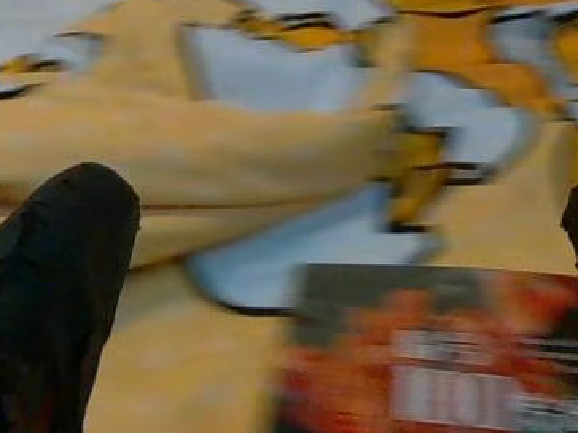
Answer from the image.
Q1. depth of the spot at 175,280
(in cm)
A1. 29.9 centimeters.

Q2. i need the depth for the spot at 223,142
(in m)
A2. 0.303 meters.

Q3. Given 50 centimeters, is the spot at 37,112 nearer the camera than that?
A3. Yes.

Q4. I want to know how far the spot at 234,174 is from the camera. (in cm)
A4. 30.1 centimeters.

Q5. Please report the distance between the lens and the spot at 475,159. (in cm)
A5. 35.9 centimeters.

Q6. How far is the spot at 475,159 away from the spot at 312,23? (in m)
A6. 0.160 meters.

